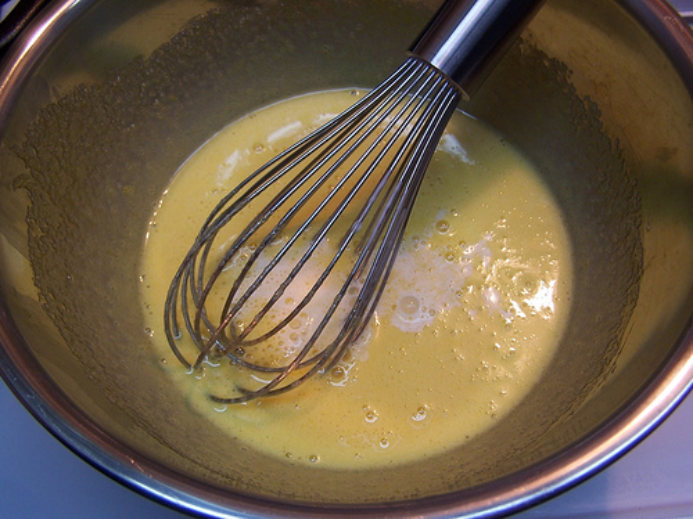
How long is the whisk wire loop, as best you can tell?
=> 148 mm
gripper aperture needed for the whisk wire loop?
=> 67 mm
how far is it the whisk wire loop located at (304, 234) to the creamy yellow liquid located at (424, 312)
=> 59 mm
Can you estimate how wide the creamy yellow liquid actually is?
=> 162 mm
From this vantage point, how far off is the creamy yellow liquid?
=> 375 mm
